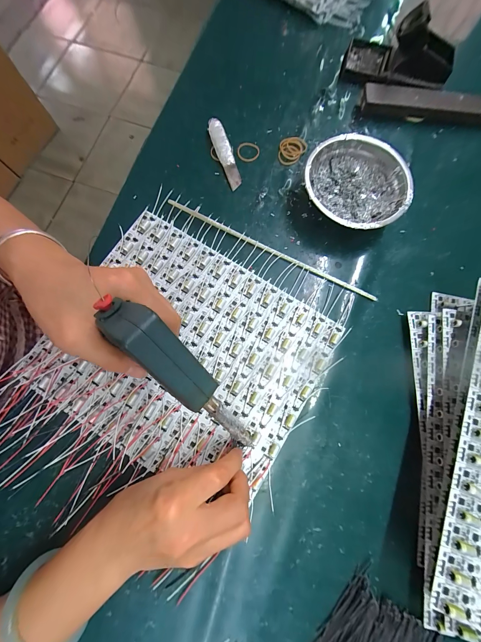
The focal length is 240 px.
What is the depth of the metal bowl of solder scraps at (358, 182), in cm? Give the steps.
Endpoints: (304, 181), (413, 181)
Physical size: about 13.8 cm
Size in pixels = 413 - 304 = 109 px
Distance from the camera = focal length * physical size / size in pixels = 240 * 13.8 / 109 = 30.4 cm
